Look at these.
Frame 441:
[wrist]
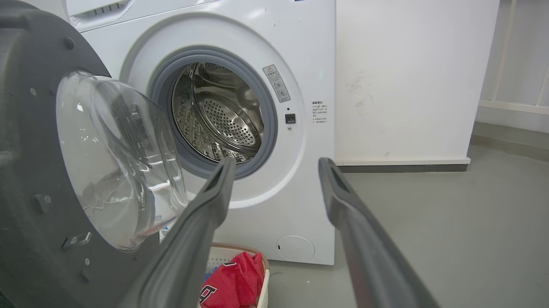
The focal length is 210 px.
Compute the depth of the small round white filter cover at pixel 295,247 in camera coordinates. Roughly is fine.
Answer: 0.64 metres
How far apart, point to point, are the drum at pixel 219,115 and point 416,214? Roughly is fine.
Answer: 0.89 metres
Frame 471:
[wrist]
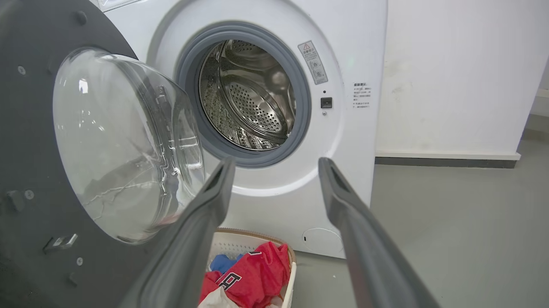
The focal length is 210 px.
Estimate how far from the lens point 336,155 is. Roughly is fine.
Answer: 0.46 metres
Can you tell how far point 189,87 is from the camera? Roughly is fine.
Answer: 0.54 metres
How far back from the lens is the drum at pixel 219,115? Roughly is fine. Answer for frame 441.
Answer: 0.92 metres
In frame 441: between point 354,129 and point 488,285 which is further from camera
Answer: point 354,129
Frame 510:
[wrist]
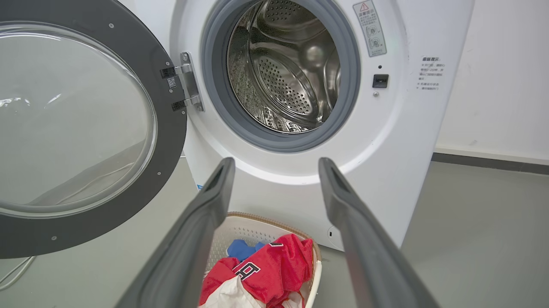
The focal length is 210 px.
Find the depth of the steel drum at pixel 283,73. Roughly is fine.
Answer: 0.79 metres
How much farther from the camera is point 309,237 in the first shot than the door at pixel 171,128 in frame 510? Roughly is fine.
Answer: 0.10 metres
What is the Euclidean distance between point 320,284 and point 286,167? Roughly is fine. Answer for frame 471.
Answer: 0.35 metres
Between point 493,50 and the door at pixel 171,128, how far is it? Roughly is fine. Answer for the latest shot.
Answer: 1.04 metres
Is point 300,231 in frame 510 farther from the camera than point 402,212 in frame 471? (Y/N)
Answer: N
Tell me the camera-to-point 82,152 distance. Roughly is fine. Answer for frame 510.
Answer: 0.41 metres
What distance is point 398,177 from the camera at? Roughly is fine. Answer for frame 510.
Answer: 0.40 metres
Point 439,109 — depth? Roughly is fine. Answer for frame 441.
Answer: 0.93 metres
